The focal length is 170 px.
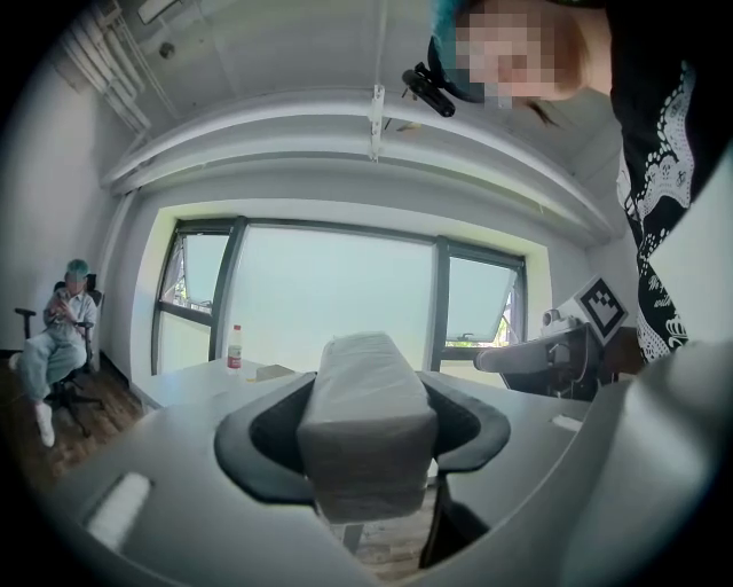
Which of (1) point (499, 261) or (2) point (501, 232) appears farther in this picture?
(1) point (499, 261)

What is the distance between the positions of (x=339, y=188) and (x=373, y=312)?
88.8cm

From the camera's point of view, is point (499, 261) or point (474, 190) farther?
point (499, 261)

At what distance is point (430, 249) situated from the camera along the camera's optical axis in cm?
138.0

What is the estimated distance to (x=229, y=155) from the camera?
750 mm

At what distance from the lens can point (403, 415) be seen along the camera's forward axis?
0.199ft

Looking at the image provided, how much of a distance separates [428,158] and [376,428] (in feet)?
3.769

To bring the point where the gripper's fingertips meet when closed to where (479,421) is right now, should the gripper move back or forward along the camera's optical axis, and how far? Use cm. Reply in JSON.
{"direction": "back", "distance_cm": 5.9}

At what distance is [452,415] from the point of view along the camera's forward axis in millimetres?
62

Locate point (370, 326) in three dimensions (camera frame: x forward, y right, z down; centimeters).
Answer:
(125.6, 2.9, 25.8)

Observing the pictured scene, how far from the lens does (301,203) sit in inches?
40.65

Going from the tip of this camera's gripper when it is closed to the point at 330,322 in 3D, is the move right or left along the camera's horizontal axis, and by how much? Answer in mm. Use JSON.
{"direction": "left", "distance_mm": 273}

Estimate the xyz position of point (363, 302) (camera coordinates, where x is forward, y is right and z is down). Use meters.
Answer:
(1.280, -0.021, 0.081)

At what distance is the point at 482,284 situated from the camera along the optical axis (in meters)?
1.459

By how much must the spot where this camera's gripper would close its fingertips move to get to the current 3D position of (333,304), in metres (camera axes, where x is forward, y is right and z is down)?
(1.153, -0.250, 0.044)

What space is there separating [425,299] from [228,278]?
1563 millimetres

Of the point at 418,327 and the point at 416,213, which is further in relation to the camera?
the point at 418,327

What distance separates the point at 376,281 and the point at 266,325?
91.1 centimetres

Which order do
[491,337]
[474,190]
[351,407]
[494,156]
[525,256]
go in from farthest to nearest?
1. [491,337]
2. [525,256]
3. [474,190]
4. [494,156]
5. [351,407]

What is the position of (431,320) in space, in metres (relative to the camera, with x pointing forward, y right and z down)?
(1.245, 0.486, 0.220)

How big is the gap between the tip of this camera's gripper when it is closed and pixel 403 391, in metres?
0.036

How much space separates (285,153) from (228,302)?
3.842 feet

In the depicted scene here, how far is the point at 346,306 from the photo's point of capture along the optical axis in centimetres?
126.6

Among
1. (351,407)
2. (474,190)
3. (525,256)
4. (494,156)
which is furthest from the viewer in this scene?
(525,256)

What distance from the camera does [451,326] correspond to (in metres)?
1.467

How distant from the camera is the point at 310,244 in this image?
1324 millimetres

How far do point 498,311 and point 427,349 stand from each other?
0.950m
